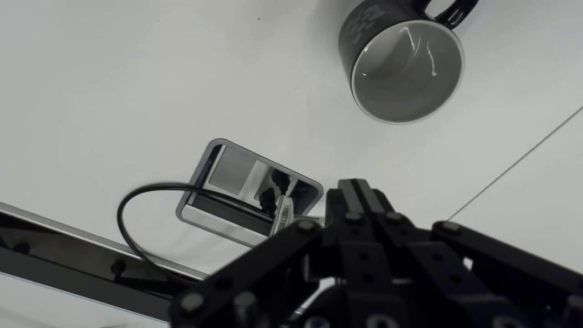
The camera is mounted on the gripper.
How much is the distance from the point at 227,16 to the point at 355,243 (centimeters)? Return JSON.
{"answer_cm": 28.5}

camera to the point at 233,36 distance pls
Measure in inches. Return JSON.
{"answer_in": 13.0}

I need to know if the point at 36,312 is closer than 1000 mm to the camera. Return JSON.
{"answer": true}

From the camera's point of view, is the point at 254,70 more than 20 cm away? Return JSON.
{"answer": true}

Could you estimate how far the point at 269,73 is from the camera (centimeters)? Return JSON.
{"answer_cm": 35.2}

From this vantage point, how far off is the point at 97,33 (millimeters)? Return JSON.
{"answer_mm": 333}

